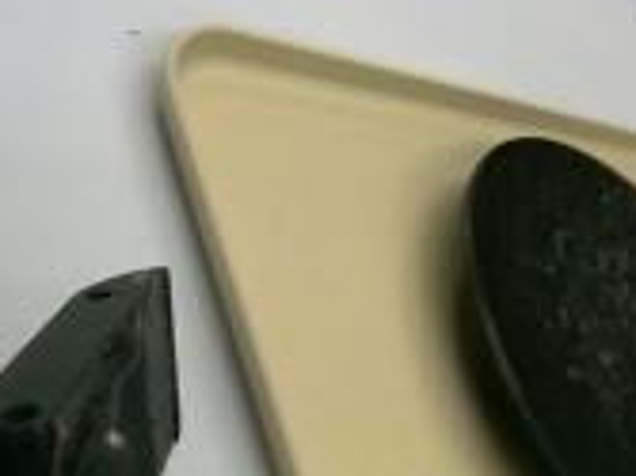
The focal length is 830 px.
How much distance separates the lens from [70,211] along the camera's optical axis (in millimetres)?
215

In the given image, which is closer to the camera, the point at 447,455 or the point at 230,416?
the point at 230,416

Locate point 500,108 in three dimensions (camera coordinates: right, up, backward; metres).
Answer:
(0.088, 0.061, -0.390)

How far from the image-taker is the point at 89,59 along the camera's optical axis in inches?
9.84

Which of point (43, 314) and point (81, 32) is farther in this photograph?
point (81, 32)

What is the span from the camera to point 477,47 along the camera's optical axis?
43.9 centimetres

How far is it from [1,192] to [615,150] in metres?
0.350

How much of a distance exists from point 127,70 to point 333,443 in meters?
0.129

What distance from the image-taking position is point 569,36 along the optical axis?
544 millimetres

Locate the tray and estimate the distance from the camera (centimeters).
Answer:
(321, 283), 25.7 centimeters

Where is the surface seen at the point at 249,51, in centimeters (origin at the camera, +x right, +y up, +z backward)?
(-2.3, 6.4, -29.0)

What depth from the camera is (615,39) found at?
60.2 cm

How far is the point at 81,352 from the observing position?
79 millimetres

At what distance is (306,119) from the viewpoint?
0.980 feet

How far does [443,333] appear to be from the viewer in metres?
0.282

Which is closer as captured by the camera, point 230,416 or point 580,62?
point 230,416

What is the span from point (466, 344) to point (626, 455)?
0.069m

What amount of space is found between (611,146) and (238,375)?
1.021 ft
